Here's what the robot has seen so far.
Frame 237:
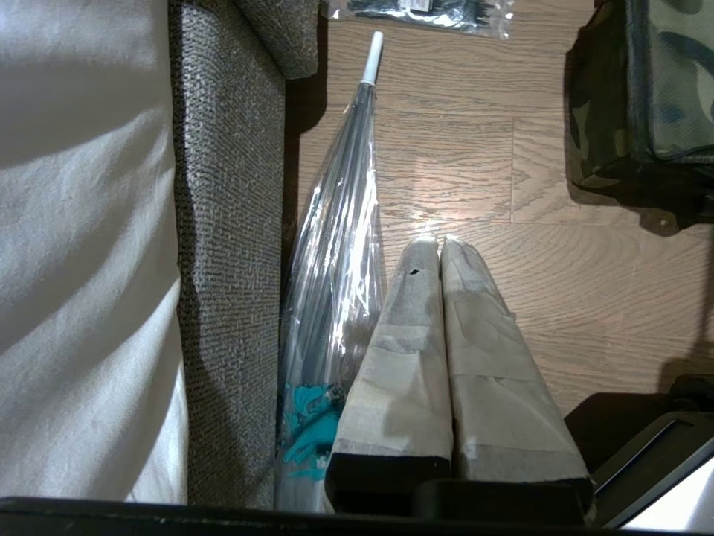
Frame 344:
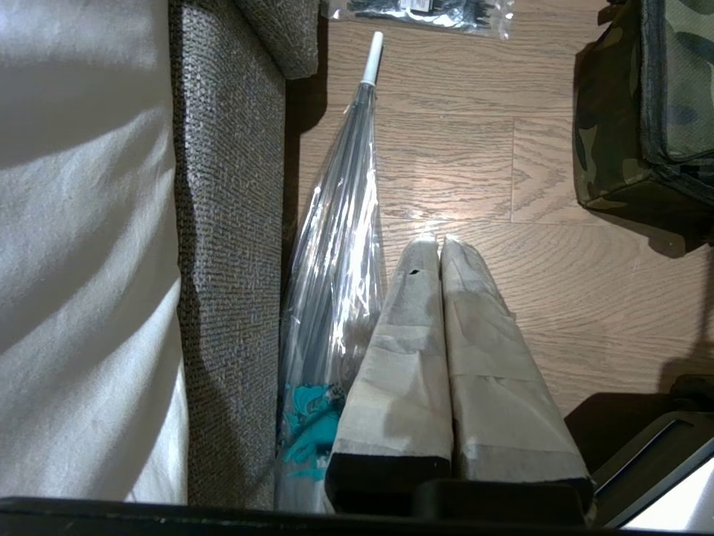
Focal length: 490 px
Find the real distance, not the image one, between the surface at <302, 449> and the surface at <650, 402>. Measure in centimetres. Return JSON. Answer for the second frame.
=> {"result_cm": 42.1}
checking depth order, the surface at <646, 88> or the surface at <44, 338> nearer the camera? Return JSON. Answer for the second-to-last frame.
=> {"result": "surface at <44, 338>"}
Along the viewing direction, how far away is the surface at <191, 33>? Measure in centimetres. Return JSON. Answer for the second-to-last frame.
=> {"result_cm": 29.7}
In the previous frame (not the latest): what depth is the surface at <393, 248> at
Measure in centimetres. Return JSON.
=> {"result_cm": 60.3}
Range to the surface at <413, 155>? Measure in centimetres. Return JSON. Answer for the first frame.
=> {"result_cm": 60.2}
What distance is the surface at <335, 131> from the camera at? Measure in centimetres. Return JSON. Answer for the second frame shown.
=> {"result_cm": 61.5}
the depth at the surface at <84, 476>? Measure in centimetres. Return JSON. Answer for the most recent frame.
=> {"result_cm": 19.7}
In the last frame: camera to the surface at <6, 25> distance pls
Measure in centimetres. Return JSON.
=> {"result_cm": 16.2}
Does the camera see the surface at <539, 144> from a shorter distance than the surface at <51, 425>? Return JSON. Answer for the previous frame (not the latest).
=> {"result": false}
